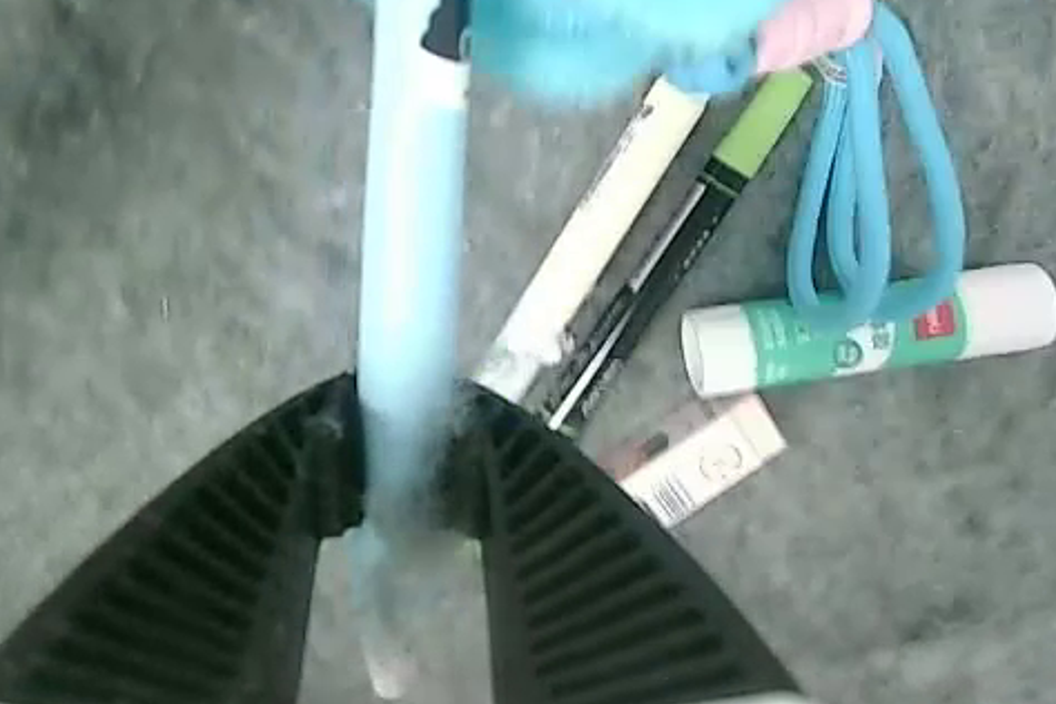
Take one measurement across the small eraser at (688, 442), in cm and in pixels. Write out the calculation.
True size ≈ 2.2 cm
Edges: (670, 415), (721, 491)
Size in pixels = sqrt((721 - 670)^2 + (491 - 415)^2) = 92 px
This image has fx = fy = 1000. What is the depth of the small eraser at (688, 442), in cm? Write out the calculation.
Distance = focal length * true size / size in pixels = 1000 * 2.2 / 92 = 23.9 cm
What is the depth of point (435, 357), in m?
0.125
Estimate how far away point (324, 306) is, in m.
0.233
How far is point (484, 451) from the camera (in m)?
0.120
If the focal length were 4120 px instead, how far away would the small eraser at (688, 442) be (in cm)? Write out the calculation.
Distance = focal length * true size / size in pixels = 4120 * 2.2 / 92 = 98.5 cm
